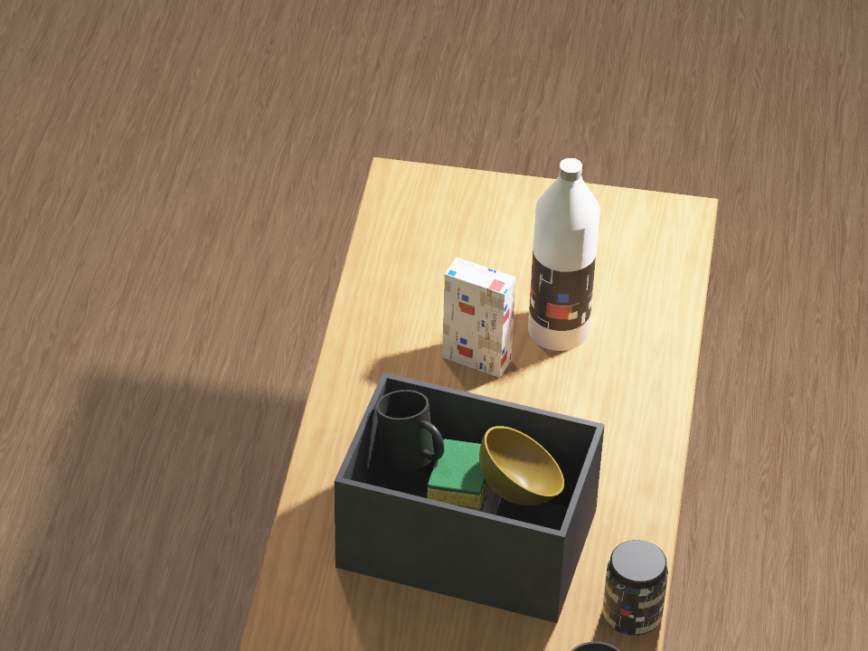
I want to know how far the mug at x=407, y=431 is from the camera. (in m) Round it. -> 3.3 meters
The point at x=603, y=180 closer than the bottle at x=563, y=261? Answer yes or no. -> no
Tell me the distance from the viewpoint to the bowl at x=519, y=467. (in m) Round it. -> 3.3 meters
